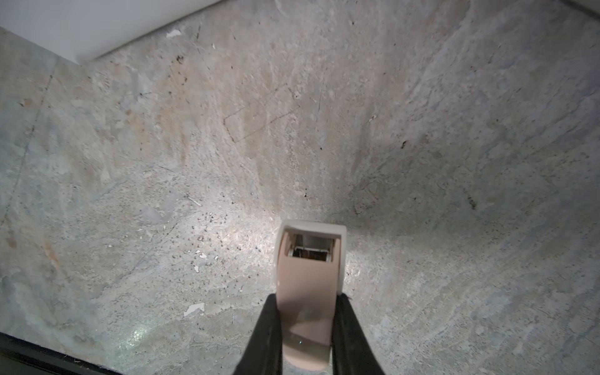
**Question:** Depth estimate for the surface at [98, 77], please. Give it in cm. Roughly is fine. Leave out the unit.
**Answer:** 17

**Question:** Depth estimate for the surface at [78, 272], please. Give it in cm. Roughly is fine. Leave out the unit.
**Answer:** 19

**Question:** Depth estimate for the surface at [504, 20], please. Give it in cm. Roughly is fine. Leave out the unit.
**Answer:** 13

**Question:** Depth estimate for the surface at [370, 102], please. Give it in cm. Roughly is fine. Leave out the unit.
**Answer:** 15

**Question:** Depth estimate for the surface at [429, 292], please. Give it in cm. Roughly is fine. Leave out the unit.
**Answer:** 16

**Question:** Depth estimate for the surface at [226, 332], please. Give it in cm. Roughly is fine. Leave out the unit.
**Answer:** 18

